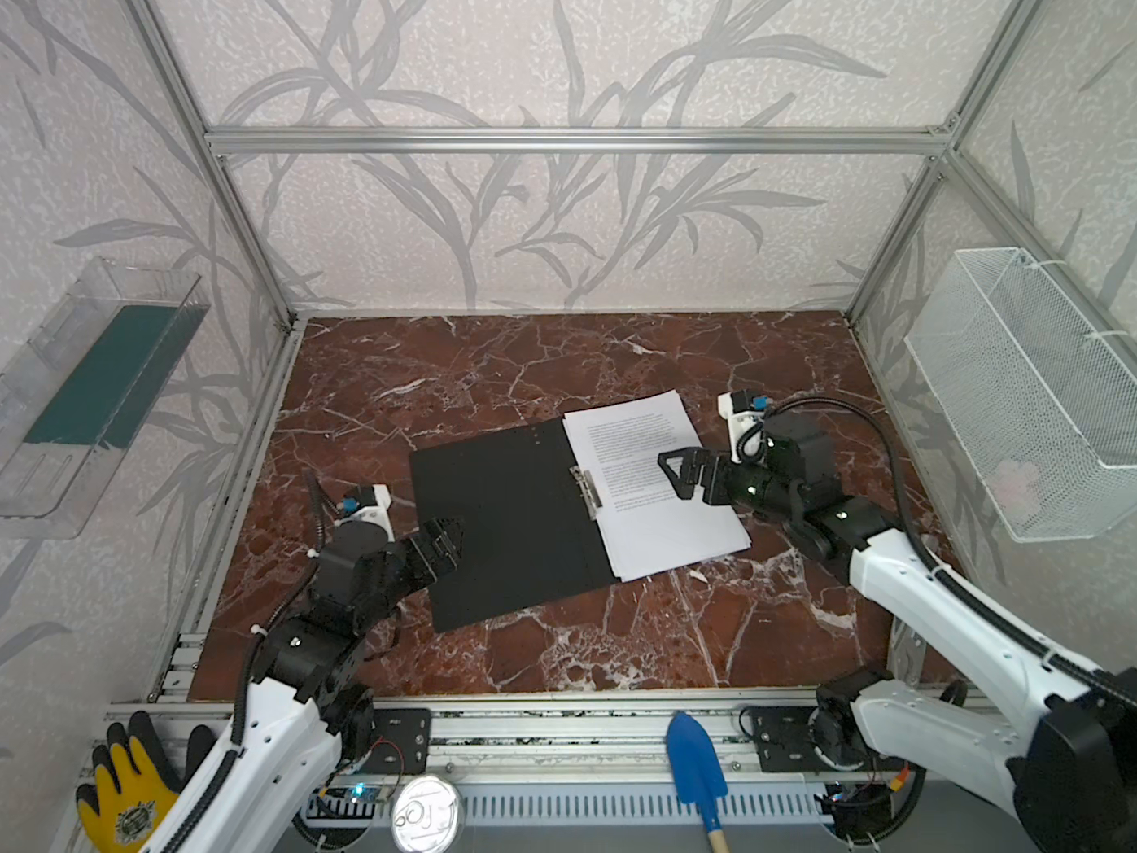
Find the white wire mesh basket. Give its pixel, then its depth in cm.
(1077, 462), 62.0 cm
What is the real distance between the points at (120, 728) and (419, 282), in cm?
82.8
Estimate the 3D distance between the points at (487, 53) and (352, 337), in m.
0.60
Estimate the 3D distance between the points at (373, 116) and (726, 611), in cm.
92.5
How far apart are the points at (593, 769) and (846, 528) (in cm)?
44.5
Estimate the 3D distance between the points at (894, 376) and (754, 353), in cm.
28.0
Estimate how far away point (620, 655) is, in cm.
82.4
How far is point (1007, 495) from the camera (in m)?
0.75
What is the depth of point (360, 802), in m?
0.73
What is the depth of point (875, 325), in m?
1.23
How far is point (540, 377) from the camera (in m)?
1.14
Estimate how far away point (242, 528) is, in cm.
94.1
